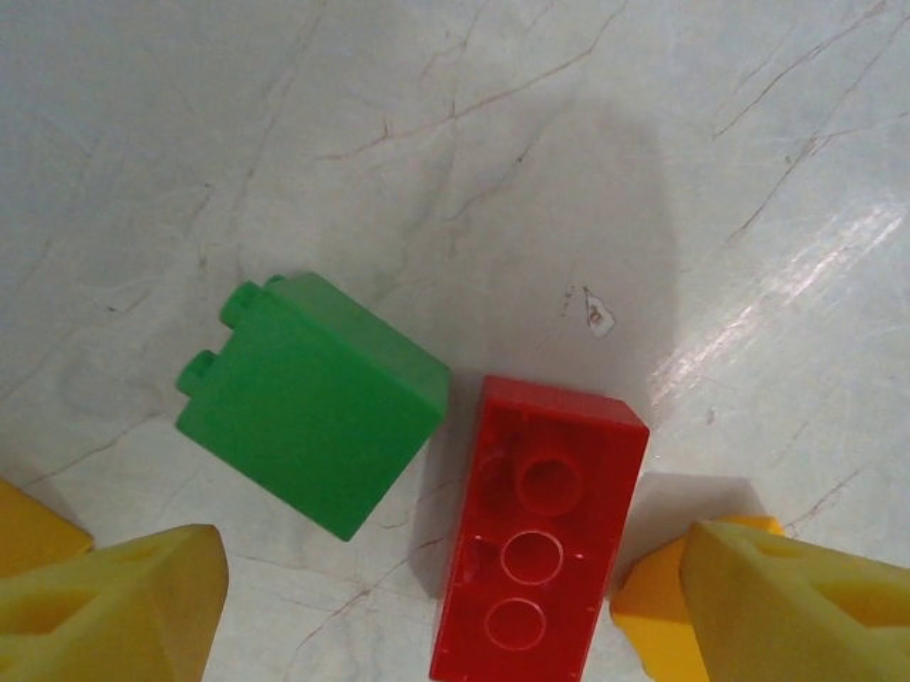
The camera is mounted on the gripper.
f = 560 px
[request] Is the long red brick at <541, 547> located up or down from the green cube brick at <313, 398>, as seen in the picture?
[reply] Down.
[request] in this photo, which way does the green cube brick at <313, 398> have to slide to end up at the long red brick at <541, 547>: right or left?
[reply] Right.
